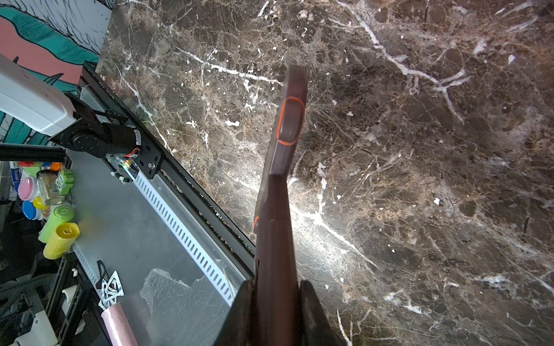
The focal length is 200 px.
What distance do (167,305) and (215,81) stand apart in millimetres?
473

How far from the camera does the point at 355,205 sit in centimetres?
28.1

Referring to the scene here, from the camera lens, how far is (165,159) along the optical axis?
0.440m

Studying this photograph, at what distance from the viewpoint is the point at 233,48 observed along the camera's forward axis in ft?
1.181

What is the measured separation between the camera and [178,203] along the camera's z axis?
1.381 ft

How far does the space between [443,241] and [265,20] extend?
0.397 meters

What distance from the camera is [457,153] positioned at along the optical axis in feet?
0.772

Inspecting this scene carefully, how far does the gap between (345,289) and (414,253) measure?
10.6cm

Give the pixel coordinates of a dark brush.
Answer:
(290,119)

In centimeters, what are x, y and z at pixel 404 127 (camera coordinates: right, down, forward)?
(16.3, -5.3, 25.6)

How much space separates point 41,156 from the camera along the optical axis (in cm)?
58.8

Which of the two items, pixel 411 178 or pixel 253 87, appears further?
pixel 253 87

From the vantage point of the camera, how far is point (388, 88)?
0.263 meters

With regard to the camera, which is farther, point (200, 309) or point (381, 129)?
point (200, 309)

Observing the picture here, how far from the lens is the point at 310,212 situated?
30.7 cm

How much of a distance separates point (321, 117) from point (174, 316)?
0.504 m

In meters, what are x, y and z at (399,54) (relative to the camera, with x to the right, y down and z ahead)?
(0.156, -0.141, 0.258)

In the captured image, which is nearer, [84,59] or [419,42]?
[419,42]
